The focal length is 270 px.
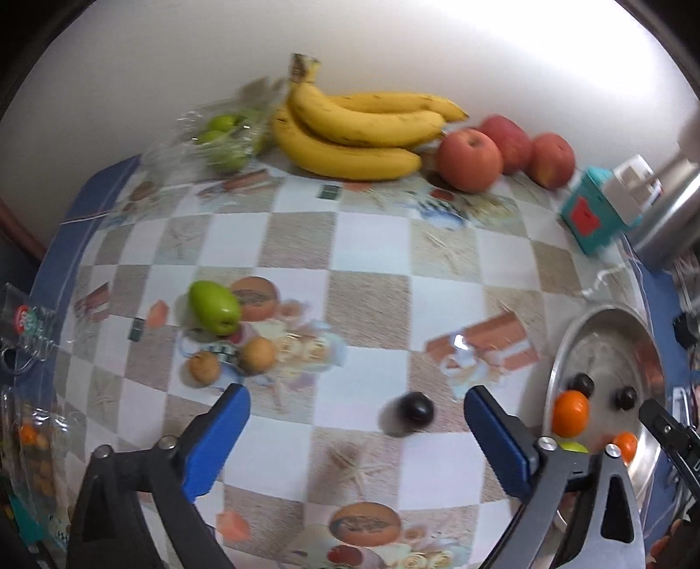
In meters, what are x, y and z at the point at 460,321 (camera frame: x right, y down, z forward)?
(0.084, 0.010, 0.204)

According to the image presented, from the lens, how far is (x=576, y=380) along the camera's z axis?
0.560 feet

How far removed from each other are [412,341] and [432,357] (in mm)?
20

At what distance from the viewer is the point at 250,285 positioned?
8.59 inches

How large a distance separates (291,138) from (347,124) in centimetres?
6.4

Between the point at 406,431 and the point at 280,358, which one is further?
the point at 280,358

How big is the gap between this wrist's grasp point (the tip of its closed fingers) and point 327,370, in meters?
0.067

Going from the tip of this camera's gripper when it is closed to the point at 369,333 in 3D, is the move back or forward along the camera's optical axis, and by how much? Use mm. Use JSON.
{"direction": "forward", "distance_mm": 72}

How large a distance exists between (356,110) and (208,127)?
0.224m

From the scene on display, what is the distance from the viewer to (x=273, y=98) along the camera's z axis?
0.281 m

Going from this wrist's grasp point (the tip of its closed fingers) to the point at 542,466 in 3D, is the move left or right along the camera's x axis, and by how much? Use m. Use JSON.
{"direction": "right", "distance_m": 0.057}

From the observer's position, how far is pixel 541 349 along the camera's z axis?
19.3 centimetres

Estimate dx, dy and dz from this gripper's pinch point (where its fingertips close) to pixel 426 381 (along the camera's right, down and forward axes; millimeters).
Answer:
(53, 19, 58)

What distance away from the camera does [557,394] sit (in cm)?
17.6

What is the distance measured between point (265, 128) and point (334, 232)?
15.5 centimetres

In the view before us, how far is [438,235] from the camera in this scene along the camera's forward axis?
0.232 m

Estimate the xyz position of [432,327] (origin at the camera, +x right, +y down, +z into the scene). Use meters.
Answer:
(0.061, 0.015, 0.202)

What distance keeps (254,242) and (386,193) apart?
13.8 cm

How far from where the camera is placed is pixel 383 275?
0.713 ft

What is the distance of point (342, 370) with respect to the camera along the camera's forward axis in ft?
0.634

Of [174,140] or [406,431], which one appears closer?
[406,431]

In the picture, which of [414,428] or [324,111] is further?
[324,111]

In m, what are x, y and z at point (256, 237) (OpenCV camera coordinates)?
(-0.092, -0.066, 0.235)

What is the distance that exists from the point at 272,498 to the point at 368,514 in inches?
2.80

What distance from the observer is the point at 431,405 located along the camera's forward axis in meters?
0.163

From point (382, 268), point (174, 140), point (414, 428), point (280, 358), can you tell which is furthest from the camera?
point (174, 140)

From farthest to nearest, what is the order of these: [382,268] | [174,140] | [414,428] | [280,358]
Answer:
[174,140], [382,268], [280,358], [414,428]
